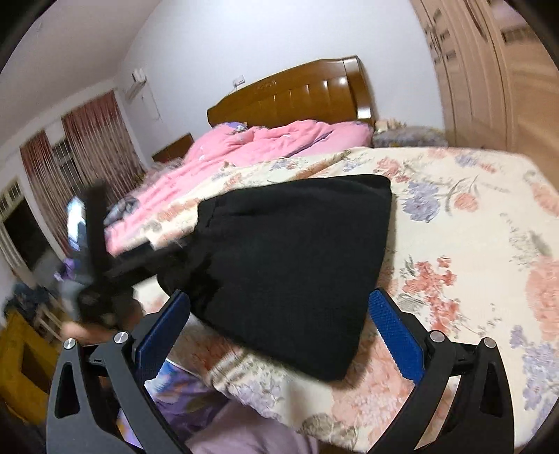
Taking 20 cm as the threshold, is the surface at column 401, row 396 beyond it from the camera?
no

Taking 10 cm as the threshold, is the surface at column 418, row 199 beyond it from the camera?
yes

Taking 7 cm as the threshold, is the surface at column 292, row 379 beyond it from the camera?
yes

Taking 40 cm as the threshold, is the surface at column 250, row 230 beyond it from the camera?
no

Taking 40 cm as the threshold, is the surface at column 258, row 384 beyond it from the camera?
no

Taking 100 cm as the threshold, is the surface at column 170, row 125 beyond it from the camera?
yes

